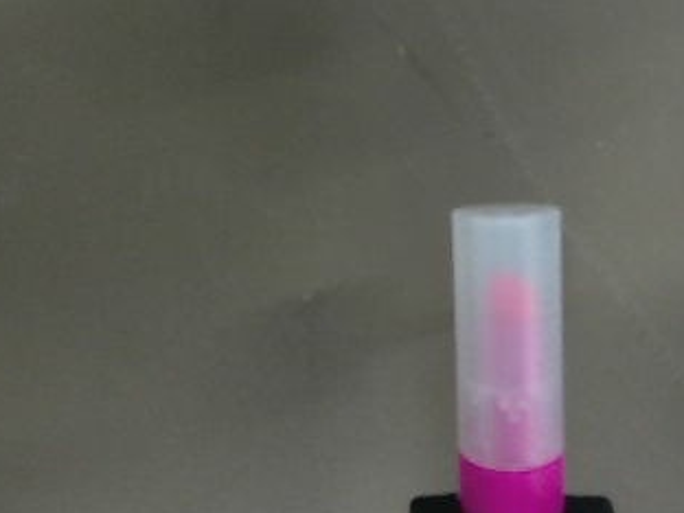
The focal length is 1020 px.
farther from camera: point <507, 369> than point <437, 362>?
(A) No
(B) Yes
A

